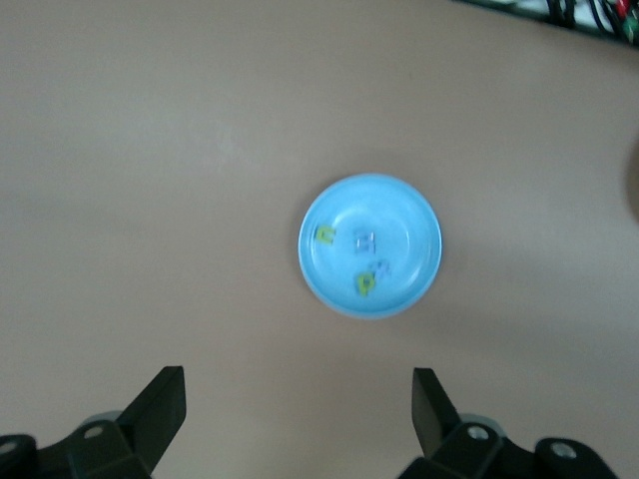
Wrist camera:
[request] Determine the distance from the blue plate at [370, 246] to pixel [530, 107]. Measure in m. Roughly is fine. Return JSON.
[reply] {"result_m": 0.30}
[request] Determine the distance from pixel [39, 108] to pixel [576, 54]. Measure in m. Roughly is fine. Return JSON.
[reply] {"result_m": 0.76}
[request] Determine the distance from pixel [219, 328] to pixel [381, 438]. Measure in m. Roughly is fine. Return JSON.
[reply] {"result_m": 0.31}
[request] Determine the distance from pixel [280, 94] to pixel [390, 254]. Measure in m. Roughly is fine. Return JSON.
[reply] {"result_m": 0.28}
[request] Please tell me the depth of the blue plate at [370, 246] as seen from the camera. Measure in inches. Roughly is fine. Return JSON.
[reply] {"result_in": 22}
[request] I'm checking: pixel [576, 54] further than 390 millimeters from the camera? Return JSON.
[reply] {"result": true}
